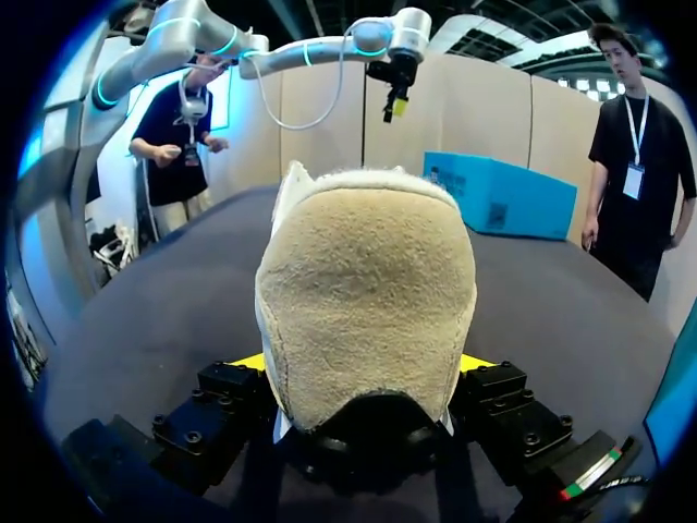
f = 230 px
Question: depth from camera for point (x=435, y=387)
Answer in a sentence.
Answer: The estimated depth of point (x=435, y=387) from the camera is 0.061 m.

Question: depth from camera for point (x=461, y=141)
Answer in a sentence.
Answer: The estimated depth of point (x=461, y=141) from the camera is 1.540 m.

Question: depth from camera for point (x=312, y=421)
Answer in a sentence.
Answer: The estimated depth of point (x=312, y=421) from the camera is 0.058 m.

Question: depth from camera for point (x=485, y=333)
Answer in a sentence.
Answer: The estimated depth of point (x=485, y=333) from the camera is 0.166 m.

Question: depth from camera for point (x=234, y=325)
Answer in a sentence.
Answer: The estimated depth of point (x=234, y=325) from the camera is 0.165 m.

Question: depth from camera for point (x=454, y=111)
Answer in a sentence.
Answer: The estimated depth of point (x=454, y=111) from the camera is 1.426 m.

